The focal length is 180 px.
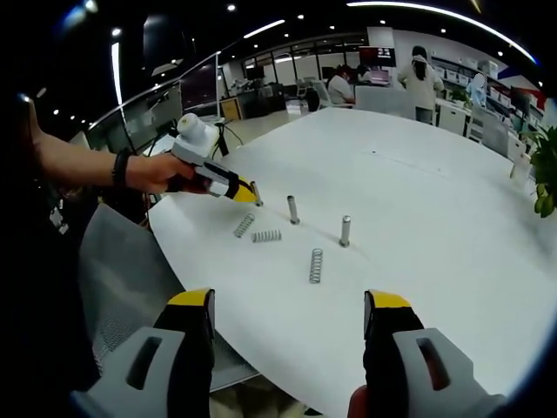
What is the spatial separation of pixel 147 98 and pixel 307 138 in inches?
245.91

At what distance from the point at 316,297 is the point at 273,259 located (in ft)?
0.30

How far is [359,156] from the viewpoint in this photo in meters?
0.49

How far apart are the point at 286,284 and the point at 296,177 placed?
11.13 inches

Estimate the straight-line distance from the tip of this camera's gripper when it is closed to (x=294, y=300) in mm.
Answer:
120

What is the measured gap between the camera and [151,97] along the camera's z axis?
12.360ft

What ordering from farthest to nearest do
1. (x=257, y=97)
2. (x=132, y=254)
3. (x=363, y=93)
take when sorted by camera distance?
(x=257, y=97) → (x=363, y=93) → (x=132, y=254)

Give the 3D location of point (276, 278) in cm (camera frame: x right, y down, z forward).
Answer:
(-1.3, 9.7, 26.1)

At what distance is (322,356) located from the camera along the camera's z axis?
0.17 meters

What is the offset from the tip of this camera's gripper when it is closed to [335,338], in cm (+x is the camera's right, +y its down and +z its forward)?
(5.7, 9.1, 5.6)

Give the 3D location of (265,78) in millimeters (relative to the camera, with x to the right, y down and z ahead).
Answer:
(-611, -4206, 4674)

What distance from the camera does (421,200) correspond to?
31.9 cm

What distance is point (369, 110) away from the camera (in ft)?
3.41

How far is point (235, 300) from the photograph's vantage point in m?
0.24

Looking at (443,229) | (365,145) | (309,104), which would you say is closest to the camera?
(443,229)

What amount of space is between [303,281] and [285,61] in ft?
20.78

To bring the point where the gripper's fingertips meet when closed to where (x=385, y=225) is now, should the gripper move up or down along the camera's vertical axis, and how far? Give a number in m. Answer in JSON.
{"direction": "up", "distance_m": 0.038}

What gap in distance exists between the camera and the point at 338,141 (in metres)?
0.60

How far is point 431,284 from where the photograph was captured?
0.636ft

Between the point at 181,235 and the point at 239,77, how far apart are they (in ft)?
20.24

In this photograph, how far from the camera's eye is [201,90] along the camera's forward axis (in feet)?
1.67

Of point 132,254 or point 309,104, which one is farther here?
point 309,104

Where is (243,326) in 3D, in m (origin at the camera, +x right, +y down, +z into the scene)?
(-0.057, 0.154, 0.210)

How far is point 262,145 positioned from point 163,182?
1.562 ft

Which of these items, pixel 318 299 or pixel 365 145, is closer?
pixel 318 299

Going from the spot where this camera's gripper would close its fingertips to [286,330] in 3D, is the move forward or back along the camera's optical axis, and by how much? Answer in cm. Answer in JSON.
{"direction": "forward", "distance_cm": 7.5}

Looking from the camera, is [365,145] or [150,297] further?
[365,145]
